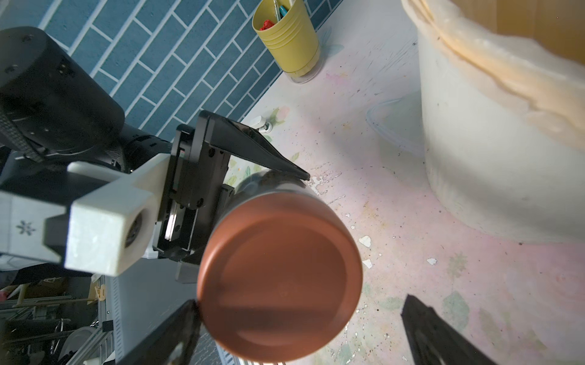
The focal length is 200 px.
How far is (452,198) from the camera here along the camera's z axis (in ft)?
0.86

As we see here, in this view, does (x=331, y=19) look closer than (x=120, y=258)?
No

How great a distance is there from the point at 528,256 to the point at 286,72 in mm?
561

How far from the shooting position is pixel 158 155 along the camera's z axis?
15.3 centimetres

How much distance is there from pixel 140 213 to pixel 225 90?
0.60 metres

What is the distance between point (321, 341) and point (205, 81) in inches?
25.02

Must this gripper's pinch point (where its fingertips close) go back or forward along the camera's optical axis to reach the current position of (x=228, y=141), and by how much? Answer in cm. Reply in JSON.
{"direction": "forward", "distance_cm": 5.5}

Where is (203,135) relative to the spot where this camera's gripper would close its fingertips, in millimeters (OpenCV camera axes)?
(-66, -86, 51)

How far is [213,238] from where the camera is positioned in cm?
9.0

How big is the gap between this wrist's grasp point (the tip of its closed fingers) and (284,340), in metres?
0.02

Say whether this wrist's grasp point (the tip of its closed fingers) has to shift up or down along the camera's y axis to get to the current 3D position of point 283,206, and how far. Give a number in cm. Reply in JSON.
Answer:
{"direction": "up", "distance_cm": 4.3}

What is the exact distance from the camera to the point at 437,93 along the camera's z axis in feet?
0.43

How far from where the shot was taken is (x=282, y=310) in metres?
0.10

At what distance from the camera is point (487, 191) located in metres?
0.18

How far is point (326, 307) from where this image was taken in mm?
102

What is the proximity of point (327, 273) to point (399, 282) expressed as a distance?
29.5 centimetres

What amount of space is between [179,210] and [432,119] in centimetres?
21.2

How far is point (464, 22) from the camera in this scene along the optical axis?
0.283ft

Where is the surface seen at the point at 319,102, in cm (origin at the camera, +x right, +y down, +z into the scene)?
(6.0, -20.3, 51.3)

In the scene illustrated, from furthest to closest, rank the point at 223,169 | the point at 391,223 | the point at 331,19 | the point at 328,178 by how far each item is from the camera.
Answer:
1. the point at 331,19
2. the point at 328,178
3. the point at 391,223
4. the point at 223,169

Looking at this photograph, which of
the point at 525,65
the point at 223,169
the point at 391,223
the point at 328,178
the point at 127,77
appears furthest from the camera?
the point at 127,77

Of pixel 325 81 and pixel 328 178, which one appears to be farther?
pixel 325 81

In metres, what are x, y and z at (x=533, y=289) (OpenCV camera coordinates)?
(0.304, 0.120, 0.261)

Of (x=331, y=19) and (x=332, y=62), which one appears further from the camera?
(x=331, y=19)

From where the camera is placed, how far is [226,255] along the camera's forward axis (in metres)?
0.09

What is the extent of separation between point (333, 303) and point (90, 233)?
109mm

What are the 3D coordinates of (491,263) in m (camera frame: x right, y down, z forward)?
(0.273, 0.097, 0.287)
